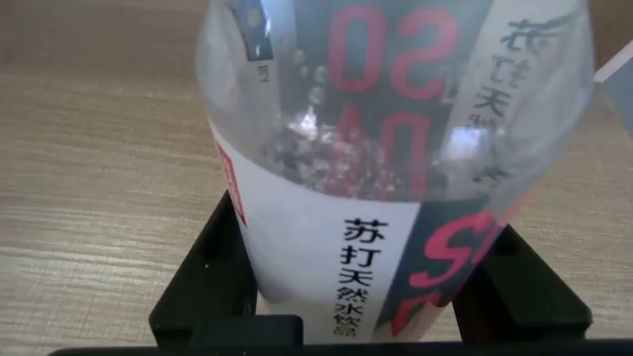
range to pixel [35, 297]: 0.166 metres
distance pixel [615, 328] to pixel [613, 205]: 0.096 metres
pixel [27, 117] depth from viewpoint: 0.221 metres
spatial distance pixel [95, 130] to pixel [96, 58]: 0.075 metres
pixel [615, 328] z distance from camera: 0.193 metres
